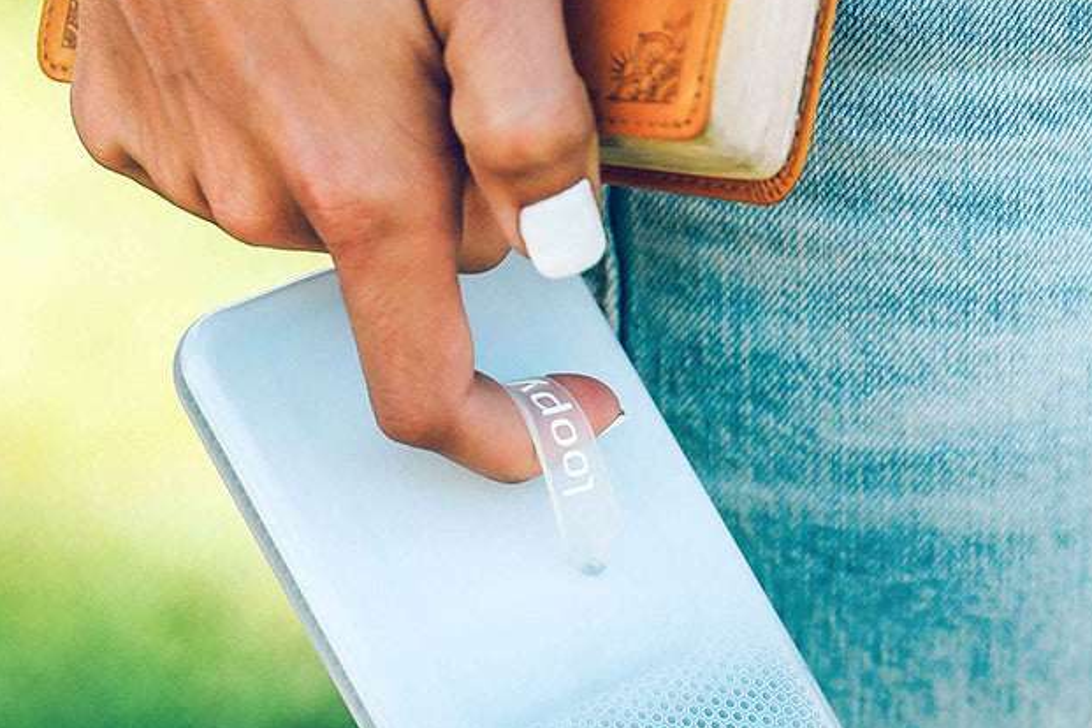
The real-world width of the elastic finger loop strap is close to ten millimetres.
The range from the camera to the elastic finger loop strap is four hundred seventy-seven millimetres.
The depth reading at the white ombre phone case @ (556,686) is four hundred eighty-five millimetres.
